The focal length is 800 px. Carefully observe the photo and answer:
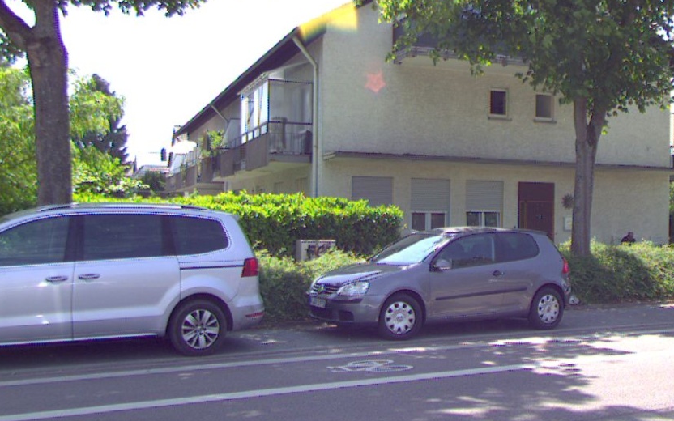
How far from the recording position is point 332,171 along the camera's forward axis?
22407mm

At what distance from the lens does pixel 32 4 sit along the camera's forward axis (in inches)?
466

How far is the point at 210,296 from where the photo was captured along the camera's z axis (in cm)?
973

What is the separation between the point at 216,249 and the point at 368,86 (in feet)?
45.6

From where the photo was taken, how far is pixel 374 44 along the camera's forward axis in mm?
22806

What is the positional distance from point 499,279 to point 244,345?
3895 mm

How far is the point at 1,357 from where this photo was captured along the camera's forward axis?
8962 mm

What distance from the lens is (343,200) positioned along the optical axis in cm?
1903

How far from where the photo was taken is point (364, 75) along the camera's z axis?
22.7m

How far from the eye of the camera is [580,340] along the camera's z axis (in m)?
10.1

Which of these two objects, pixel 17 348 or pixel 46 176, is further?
pixel 46 176

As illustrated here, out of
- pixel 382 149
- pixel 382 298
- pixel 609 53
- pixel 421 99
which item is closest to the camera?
pixel 382 298

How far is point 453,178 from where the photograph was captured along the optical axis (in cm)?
2360

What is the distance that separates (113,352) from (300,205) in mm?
8380

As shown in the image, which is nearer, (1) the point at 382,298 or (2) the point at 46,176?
(1) the point at 382,298

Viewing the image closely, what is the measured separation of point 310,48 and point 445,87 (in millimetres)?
4115

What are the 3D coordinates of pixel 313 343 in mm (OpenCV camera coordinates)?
(-269, 1587, 9942)

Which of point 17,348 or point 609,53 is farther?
point 609,53

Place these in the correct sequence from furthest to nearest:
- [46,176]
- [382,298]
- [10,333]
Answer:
[46,176]
[382,298]
[10,333]

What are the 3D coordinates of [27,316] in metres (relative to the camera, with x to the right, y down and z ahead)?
(-3.23, 1.07, 8.66)

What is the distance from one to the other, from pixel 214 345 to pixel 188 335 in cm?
34

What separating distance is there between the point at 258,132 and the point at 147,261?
1441cm

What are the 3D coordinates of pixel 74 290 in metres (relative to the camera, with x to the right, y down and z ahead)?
(-2.82, 0.83, 8.88)
